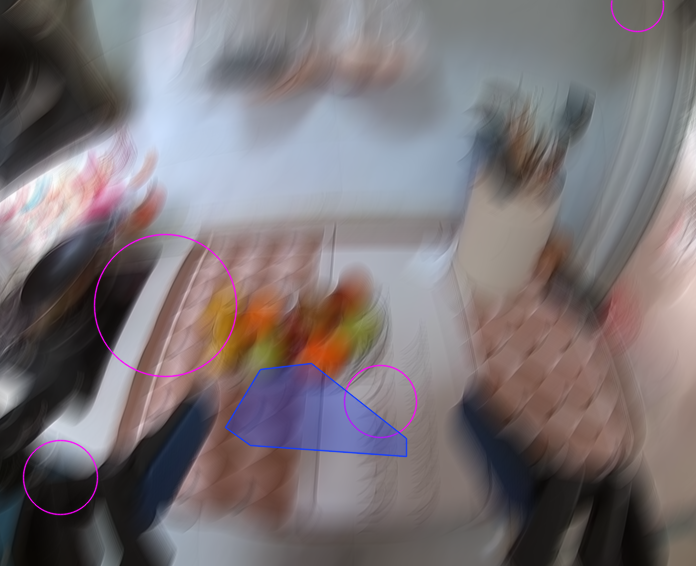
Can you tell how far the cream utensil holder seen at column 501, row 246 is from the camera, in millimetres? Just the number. 433
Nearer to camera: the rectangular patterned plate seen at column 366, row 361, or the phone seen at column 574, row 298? rectangular patterned plate
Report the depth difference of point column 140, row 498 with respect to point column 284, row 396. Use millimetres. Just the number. -360
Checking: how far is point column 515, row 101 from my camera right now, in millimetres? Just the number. 448
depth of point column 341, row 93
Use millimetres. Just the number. 472
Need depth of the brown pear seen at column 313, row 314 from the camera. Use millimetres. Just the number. 438
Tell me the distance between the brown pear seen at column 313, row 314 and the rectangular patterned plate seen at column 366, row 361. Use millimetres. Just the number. 100
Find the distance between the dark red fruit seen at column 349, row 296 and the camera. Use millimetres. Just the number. 447
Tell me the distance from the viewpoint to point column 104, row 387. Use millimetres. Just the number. 410
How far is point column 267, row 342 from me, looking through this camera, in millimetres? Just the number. 413
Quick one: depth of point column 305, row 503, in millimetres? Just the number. 306
